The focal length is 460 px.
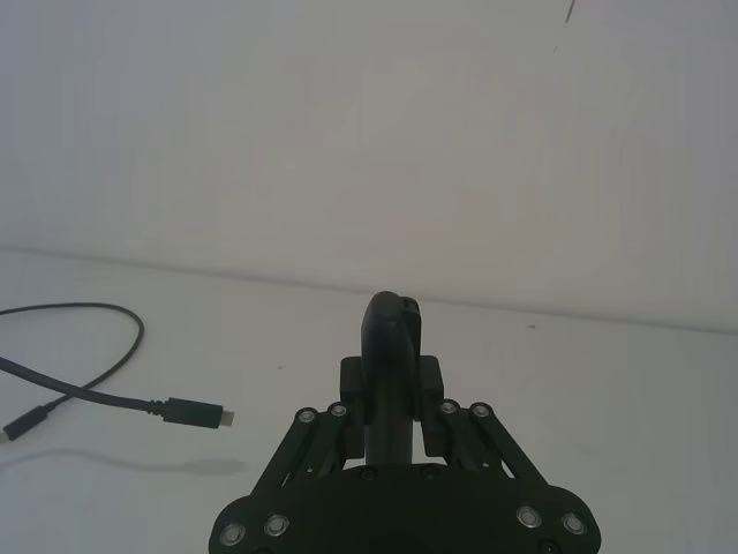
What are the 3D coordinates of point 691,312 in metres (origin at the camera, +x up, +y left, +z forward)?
(-0.040, -0.356, 0.498)

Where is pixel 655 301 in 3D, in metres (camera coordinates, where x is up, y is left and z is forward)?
(-0.028, -0.317, 0.500)

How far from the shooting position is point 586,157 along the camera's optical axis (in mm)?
453

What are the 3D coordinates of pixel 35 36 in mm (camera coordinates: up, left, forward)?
(267, 372, 502)

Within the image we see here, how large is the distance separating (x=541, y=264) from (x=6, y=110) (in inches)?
26.03

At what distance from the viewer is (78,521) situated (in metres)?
0.277

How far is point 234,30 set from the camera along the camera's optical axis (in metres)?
0.461

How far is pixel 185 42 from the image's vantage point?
47.5 centimetres

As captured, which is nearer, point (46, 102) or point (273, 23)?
point (273, 23)

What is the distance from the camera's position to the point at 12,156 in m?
0.574

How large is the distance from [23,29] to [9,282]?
294 millimetres

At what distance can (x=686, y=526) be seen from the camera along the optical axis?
28.0cm

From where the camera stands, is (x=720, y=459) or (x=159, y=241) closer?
(x=720, y=459)

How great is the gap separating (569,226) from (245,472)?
1.286 ft

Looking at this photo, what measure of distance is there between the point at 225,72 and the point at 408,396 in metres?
0.447

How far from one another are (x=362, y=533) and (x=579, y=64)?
1.495 feet

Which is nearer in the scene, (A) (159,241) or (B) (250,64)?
(B) (250,64)

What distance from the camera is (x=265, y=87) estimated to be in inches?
18.87

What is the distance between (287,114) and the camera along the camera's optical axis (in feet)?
1.599

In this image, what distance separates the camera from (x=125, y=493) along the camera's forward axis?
0.295 m

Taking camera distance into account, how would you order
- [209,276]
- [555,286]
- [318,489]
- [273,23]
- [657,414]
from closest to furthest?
[318,489] < [657,414] < [273,23] < [555,286] < [209,276]

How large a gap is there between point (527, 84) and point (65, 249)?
62.2 cm

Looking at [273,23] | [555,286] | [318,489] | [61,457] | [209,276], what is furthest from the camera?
[209,276]
